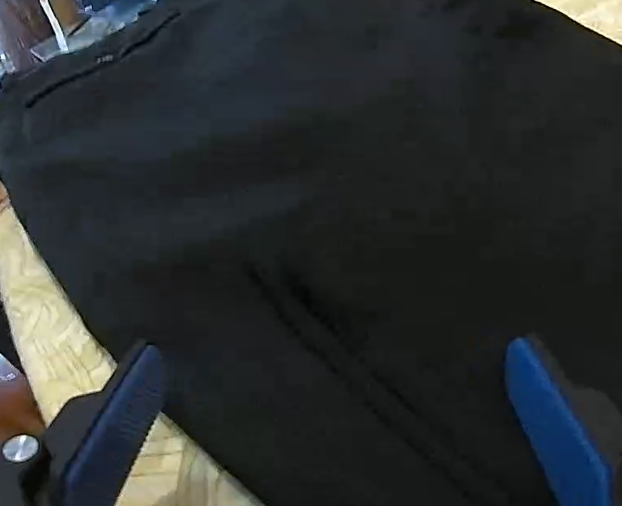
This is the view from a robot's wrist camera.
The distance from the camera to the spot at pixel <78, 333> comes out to 16.2 centimetres.
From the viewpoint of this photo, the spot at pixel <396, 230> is 14.9 centimetres away.
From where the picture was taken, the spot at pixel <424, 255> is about 14.2 centimetres away.
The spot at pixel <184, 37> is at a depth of 29.2 centimetres.
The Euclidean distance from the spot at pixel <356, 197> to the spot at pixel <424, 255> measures 3.2 centimetres.
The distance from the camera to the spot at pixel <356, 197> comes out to 16.1 centimetres.
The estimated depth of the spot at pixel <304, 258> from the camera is 14.8 centimetres.
